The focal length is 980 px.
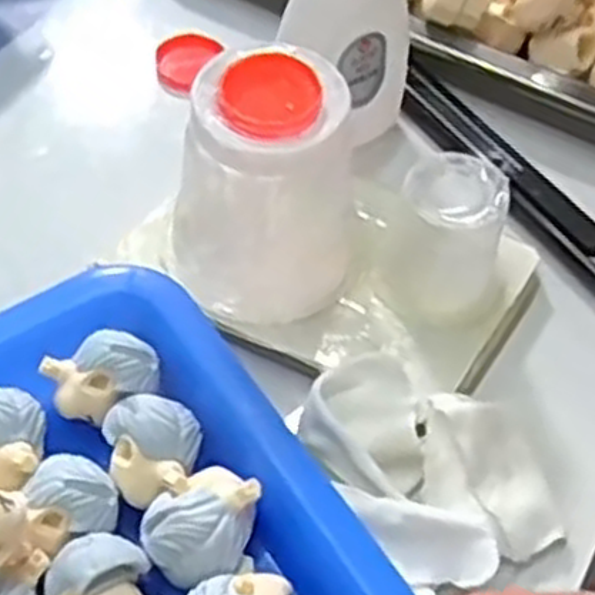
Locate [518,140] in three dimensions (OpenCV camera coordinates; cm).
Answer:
(7.4, -5.3, 33.2)

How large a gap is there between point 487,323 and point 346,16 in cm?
9.8

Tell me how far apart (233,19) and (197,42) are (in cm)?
2.1

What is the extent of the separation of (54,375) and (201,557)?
62 mm

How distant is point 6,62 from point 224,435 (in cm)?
17.8

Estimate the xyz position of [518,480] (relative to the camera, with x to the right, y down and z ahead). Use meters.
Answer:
(0.057, 0.047, 0.256)

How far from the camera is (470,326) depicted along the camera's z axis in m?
0.28

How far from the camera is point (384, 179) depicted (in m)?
0.31

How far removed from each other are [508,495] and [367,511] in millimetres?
39

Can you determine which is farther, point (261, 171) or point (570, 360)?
point (570, 360)

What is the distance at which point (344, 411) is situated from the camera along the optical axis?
258 mm

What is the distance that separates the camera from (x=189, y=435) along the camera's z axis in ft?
0.79

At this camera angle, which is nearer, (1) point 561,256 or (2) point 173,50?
(1) point 561,256

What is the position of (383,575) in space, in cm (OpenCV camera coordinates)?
(1.9, 6.2, 22.2)

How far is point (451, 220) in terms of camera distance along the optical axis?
256 mm

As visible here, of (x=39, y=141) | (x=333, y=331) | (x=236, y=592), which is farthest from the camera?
(x=39, y=141)

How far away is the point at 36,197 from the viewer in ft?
1.02

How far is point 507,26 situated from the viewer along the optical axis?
339 millimetres

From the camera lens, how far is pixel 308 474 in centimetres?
23.4

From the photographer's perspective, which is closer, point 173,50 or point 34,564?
point 34,564

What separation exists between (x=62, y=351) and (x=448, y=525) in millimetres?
107

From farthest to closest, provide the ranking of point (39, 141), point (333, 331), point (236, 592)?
point (39, 141)
point (333, 331)
point (236, 592)

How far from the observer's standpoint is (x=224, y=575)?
0.736 ft
